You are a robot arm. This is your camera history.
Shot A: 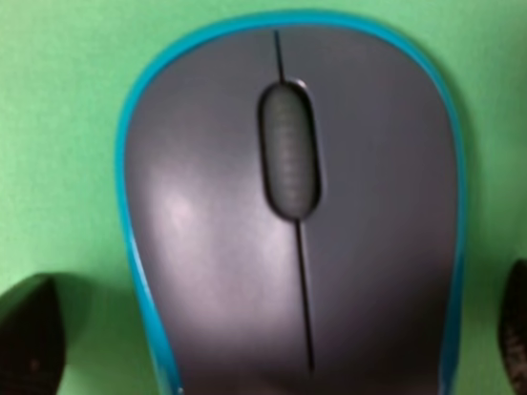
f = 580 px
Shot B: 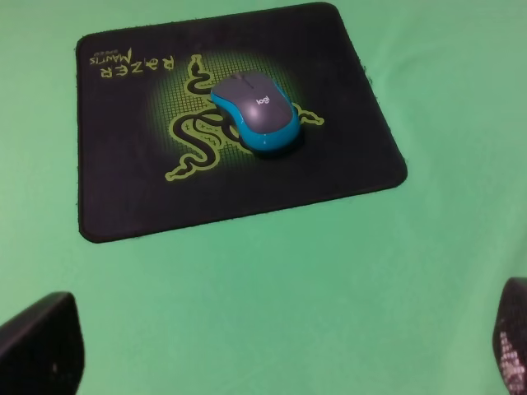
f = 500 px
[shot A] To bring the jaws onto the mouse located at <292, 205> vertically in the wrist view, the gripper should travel 3.9 centimetres up.
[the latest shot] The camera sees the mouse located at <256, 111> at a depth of 41.7 centimetres.
